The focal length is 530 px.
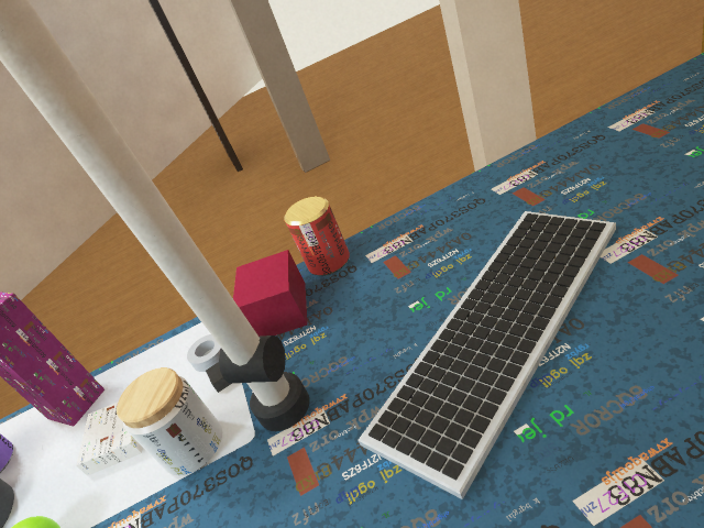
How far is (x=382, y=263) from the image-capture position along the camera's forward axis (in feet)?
2.767

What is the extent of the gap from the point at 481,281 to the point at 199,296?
1.230 ft

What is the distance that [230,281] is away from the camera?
8.469 ft

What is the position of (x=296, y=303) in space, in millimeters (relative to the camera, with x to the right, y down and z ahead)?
(-79, 56, 762)

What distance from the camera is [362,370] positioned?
685mm

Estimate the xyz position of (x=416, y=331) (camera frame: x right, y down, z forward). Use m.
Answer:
(0.085, 0.089, 0.706)

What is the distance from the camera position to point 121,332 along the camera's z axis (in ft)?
8.332

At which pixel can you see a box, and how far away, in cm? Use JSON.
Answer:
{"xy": [272, 294], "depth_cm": 75.0}

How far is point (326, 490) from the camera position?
570mm

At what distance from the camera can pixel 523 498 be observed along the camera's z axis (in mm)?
498

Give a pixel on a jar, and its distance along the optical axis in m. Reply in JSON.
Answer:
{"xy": [169, 420], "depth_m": 0.592}

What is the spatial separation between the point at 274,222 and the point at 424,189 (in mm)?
824

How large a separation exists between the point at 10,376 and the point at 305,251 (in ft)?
1.457

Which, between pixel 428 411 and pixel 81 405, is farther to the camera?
pixel 81 405

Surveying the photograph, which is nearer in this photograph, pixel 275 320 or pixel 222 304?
pixel 222 304

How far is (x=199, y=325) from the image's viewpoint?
87.3 centimetres

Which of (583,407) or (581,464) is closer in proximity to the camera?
(581,464)

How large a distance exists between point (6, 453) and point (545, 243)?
2.669 ft

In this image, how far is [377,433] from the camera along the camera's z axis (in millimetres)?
583
